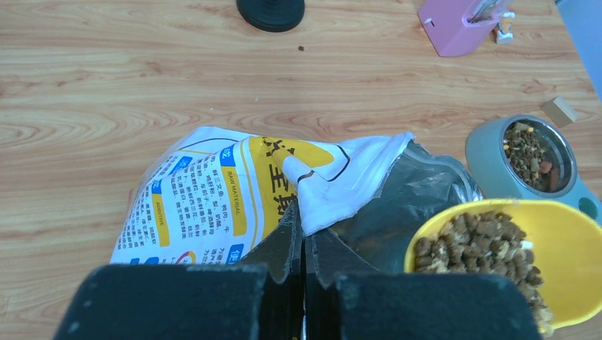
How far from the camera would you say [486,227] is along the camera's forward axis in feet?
0.51

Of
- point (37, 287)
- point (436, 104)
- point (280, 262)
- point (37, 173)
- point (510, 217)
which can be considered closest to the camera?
point (280, 262)

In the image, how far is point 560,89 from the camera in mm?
589

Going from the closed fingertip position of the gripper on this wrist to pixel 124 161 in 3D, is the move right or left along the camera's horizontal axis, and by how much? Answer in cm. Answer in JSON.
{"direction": "left", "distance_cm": 22.3}

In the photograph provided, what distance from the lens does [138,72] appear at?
0.41m

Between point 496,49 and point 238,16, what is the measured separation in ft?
1.59

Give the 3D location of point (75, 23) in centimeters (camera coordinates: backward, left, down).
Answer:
(-41.7, 31.8, -20.7)

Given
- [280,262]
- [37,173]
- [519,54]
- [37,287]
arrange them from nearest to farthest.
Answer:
[280,262] < [37,287] < [37,173] < [519,54]

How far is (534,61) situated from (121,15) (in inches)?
28.84

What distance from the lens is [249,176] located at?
0.548ft

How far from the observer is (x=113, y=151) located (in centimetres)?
37.7

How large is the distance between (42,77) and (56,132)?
0.261 ft

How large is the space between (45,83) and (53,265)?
22.9 centimetres

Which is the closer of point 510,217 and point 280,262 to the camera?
point 280,262

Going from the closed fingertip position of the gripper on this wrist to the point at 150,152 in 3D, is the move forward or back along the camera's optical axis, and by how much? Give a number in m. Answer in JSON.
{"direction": "forward", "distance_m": 0.237}

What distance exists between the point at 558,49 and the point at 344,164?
0.73 meters

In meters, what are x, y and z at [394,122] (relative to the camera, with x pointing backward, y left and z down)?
(-0.481, -0.137, -0.080)

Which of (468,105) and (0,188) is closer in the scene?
(0,188)

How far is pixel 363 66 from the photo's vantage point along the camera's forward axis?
501mm

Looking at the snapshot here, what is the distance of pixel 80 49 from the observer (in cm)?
40.8

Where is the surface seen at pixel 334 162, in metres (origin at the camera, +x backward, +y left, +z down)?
(-0.155, -0.014, -0.005)

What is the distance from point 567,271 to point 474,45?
505mm

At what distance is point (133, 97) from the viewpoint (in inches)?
15.86

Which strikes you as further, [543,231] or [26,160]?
[26,160]

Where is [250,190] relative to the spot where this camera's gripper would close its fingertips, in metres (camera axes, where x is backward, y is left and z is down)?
(-0.016, 0.029, -0.008)

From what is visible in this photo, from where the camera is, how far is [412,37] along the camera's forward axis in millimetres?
545

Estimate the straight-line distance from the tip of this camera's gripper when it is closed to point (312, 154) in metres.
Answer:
0.03
